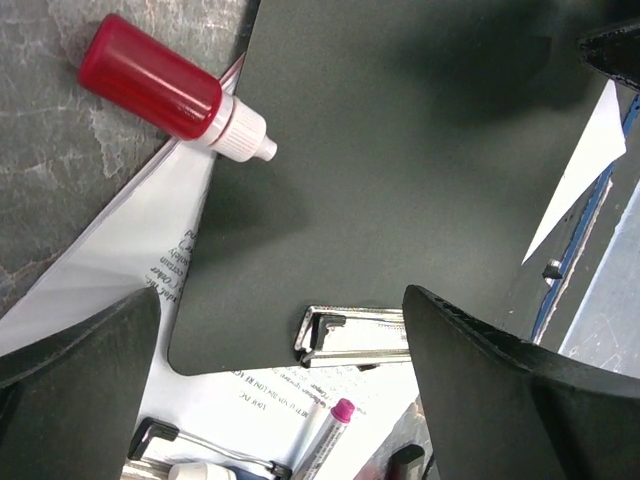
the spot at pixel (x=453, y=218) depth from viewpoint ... 22.7 cm
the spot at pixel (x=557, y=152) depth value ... 26.0 cm
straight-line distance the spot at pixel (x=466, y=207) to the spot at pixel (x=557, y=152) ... 7.7 cm
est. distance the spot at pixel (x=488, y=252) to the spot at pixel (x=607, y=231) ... 14.8 cm
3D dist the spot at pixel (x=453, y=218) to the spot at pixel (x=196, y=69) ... 15.5 cm
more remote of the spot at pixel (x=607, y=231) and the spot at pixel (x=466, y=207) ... The spot at pixel (x=607, y=231)
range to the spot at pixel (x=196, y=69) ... 11.6 cm
